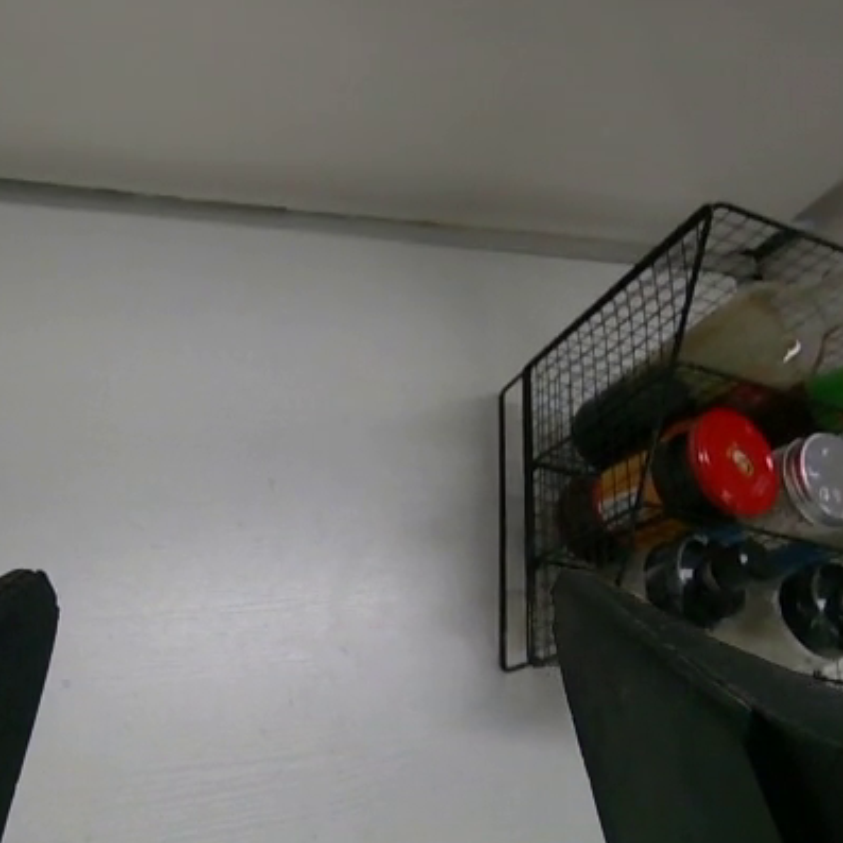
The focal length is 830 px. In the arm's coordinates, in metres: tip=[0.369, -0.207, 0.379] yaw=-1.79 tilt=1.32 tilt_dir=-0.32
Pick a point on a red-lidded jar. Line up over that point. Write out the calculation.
Red-lidded jar: at (714, 472)
Going straight down, the gripper lands at: (103, 770)
Error right in the image ≈ 0.305 m
Error up in the image ≈ 0.154 m
Image right, in the arm's axes = (cos(yaw), sin(yaw)) = (cos(-1.79), sin(-1.79)) = (-0.217, -0.976)
Image up, in the arm's axes = (-sin(yaw), cos(yaw)) = (0.976, -0.217)
Move = error right × image right + error up × image up = 0.305 × (-0.217, -0.976) + 0.154 × (0.976, -0.217) = (0.084, -0.331) m
New position = tip + move = (0.369, -0.207) + (0.084, -0.331) = (0.453, -0.538) m
Distance to move = √(0.084² + (-0.331)²) = 0.341 m
Already lined up (within 0.02 m)? 0.341 ≥ 0.02, so no
